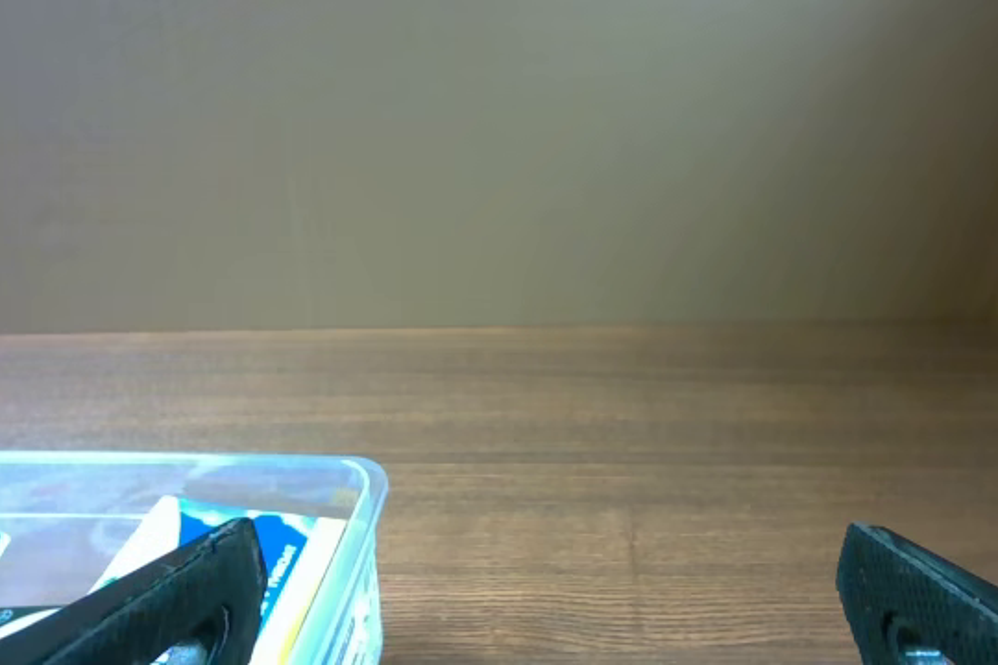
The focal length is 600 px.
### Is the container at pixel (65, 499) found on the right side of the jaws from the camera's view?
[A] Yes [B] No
[B] No

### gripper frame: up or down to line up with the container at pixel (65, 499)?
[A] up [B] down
[B] down

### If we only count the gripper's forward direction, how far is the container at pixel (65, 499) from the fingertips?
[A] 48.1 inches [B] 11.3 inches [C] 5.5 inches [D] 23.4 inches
[C] 5.5 inches

